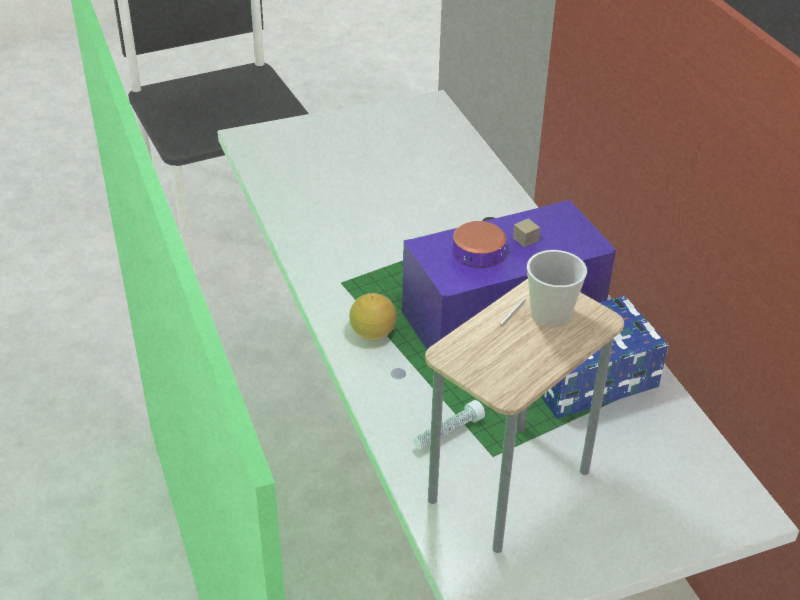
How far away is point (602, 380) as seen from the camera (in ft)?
5.094

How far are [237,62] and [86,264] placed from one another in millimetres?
1304

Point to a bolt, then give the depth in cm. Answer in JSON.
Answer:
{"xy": [453, 422], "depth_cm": 172.7}

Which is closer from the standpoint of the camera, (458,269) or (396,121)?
(458,269)

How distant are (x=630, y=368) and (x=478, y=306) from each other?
25.6cm

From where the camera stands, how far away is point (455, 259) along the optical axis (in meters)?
1.821

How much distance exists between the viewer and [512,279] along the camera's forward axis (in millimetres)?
1785

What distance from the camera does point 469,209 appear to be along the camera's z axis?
7.213 feet

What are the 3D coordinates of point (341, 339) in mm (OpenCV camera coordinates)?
(-99, 67, 1905)

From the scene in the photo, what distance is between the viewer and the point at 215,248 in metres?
3.464

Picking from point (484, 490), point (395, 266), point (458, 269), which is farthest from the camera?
point (395, 266)

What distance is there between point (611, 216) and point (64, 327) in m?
1.586

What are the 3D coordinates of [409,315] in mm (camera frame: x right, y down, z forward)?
(16, 26, 1924)

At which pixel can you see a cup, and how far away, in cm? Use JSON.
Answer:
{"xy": [554, 298], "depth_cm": 144.6}

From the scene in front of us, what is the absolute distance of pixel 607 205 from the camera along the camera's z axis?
2.510 meters

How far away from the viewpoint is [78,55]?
4.392 meters

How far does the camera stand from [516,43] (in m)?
3.321

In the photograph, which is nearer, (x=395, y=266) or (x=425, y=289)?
(x=425, y=289)

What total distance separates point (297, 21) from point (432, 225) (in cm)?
272.0
